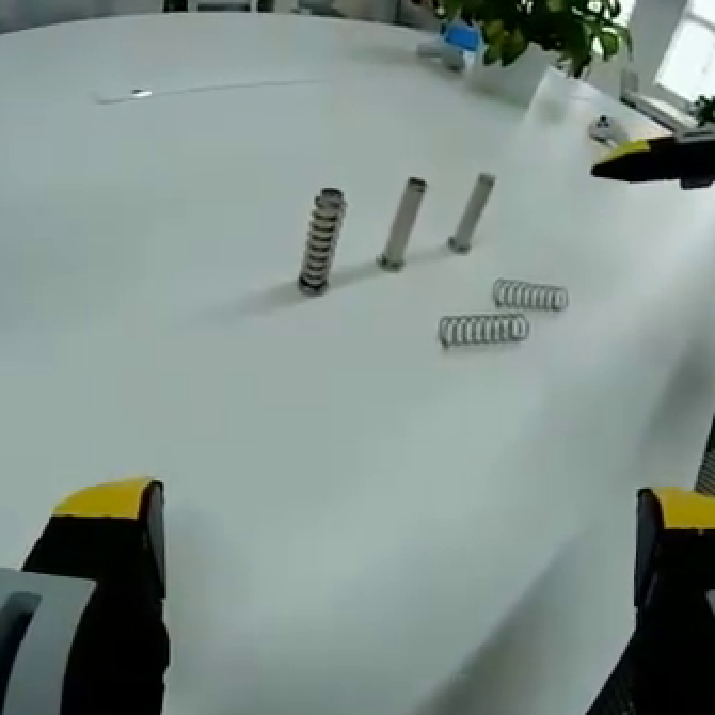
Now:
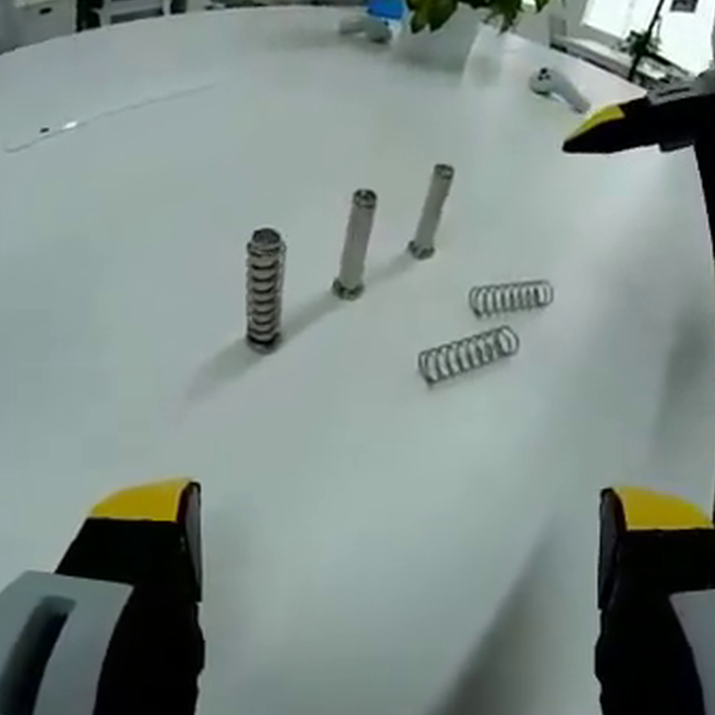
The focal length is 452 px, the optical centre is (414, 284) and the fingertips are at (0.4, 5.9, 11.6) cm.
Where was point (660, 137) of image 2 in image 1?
[682, 174]
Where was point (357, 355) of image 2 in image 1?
[388, 313]
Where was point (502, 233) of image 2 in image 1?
[536, 247]
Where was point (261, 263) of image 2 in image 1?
[324, 214]
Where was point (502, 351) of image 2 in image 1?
[513, 335]
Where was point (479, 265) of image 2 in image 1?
[508, 268]
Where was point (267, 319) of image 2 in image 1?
[320, 265]
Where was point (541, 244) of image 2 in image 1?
[567, 261]
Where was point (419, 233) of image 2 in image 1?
[459, 231]
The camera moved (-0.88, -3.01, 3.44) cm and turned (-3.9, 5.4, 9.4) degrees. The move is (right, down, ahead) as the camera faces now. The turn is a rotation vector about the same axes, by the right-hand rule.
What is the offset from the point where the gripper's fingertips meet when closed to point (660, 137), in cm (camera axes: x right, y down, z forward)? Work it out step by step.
Same point in image 1: (682, 174)
Lens distortion: too large to triangulate
Depth ~ 25.3 cm
Right of the camera ~ 16.1 cm
Down from the camera ~ -9.6 cm
From the fingertips = (right, down, depth) - fingertips = (16.1, -9.6, 25.3) - (0.4, 5.9, 11.6) = (15.7, -15.5, 13.7) cm
Between the fingers? no
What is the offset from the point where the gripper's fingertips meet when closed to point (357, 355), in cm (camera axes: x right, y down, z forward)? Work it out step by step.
Same point in image 1: (388, 313)
Lens distortion: small
Without the rotation = (388, 313) rotated by (3.9, -5.4, -9.4) degrees = (348, 290)
Parallax in y = 290 - 355 = -65 px
Pixels from centre = 290 - 284 = 6 px
Depth = (focal length * move down - pixels from centre * move ahead) / parallax = (452 * (-3.01) - 6 * 3.44) / (-65) = (-1360.52 - 20.64) / (-65) = -1381.16 / (-65) = 21.2 cm
Right of the camera = (x - centre x) * depth / focal length = (357 - 414) * 21.2 / 452 = -2.7 cm
Down from the camera = (y - centre y) * depth / focal length = (355 - 284) * 21.2 / 452 = 3.3 cm
From the fingertips = (right, down, depth) - fingertips = (-2.7, 3.3, 21.2) - (0.4, 5.9, 11.6) = (-3.1, -2.6, 9.6) cm
Between the fingers? no
